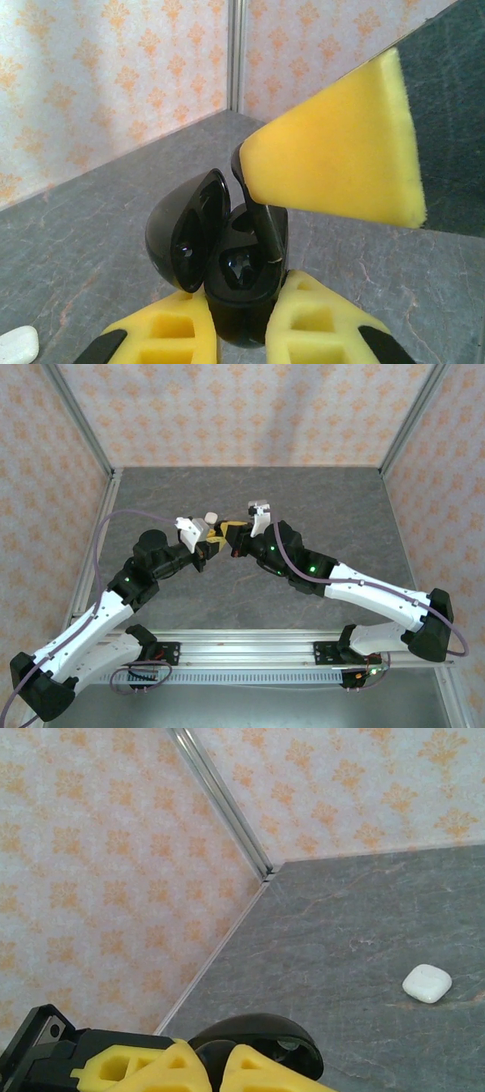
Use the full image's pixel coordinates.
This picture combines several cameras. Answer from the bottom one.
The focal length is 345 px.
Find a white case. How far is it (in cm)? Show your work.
Position in the image: (427, 982)
Edges: (417, 998), (437, 967)
Apparent size = sqrt((437 - 417)**2 + (998 - 967)**2) = 37 px
Real size ~ 4.5 cm
Depth = focal length * real size / apparent size = 345 * 4.5 / 37 = 42.0 cm
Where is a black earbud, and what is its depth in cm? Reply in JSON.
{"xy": [220, 1062], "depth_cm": 8.3}
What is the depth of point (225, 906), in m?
0.840
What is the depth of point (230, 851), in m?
0.834
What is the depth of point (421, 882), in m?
0.545
